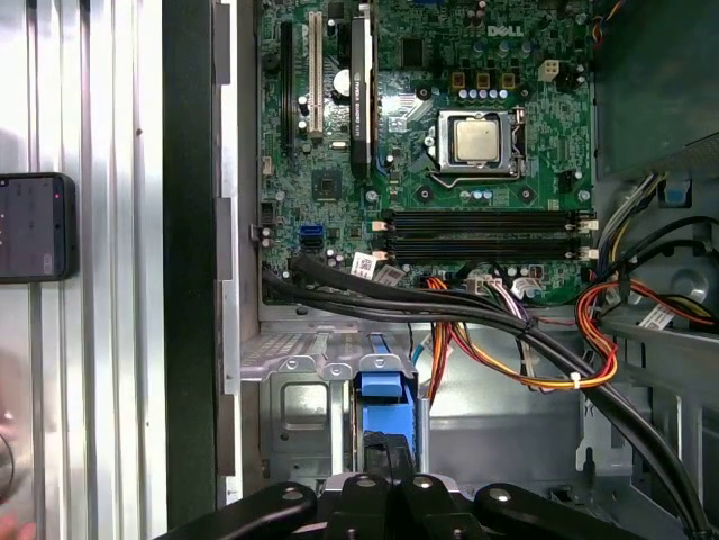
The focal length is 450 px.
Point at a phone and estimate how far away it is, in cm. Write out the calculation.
Position in the image: (34, 225)
Edges: (39, 172), (39, 281)
Span in the image = 281 − 172 = 109 px
Actual span ≈ 8.0 cm
Distance = focal length × actual span / span in the image = 450 × 8.0 / 109 = 33.0 cm
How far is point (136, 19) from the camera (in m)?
0.337
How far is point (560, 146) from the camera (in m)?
0.329
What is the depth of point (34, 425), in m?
0.337
